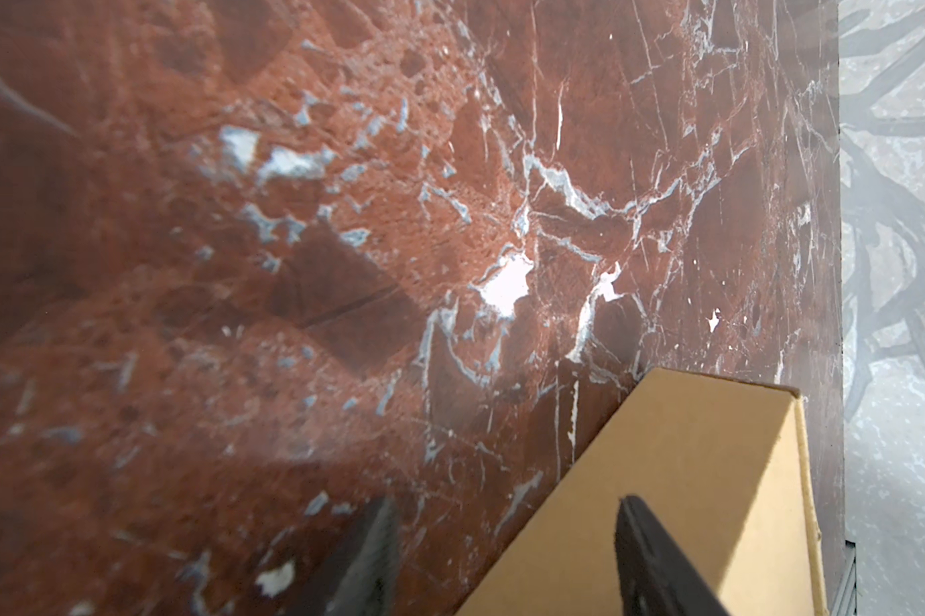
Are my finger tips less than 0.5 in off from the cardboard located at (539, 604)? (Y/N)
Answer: N
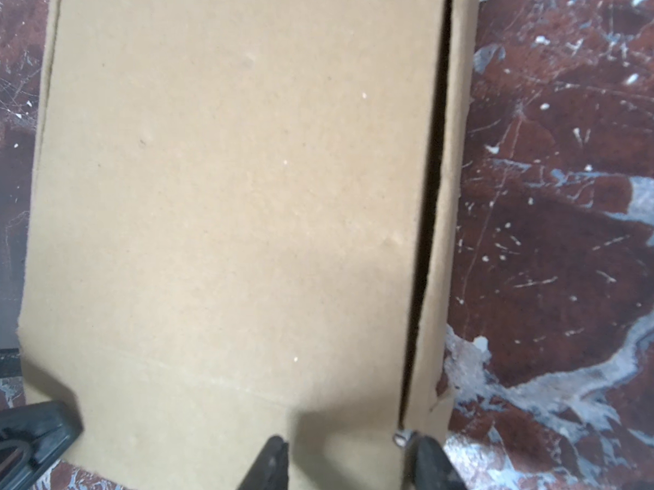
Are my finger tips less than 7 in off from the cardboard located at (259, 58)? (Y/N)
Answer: Y
